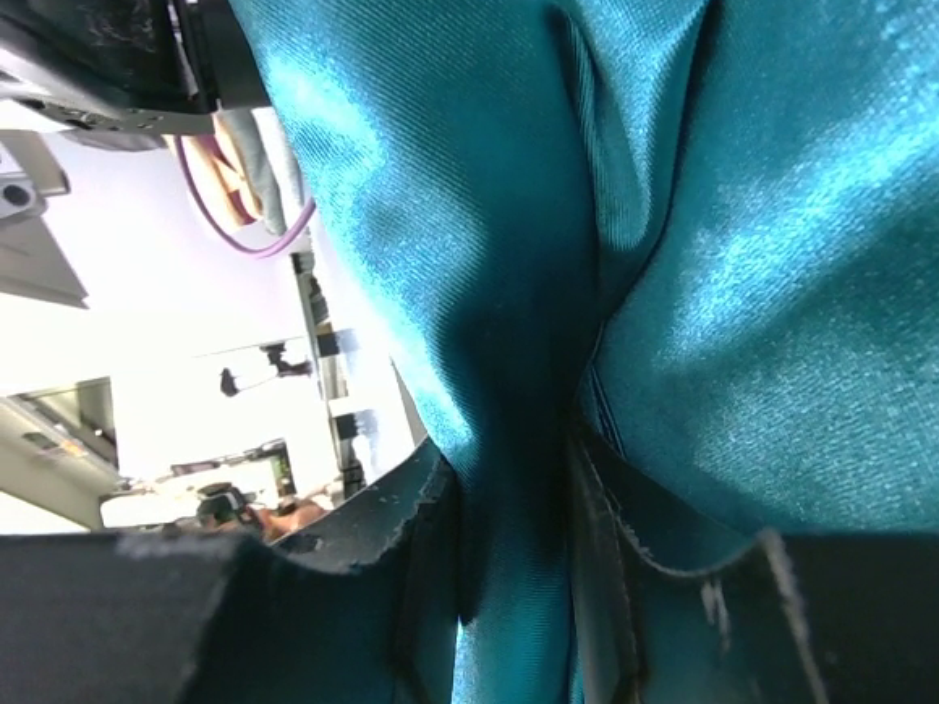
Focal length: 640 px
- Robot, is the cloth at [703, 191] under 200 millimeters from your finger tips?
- Yes.
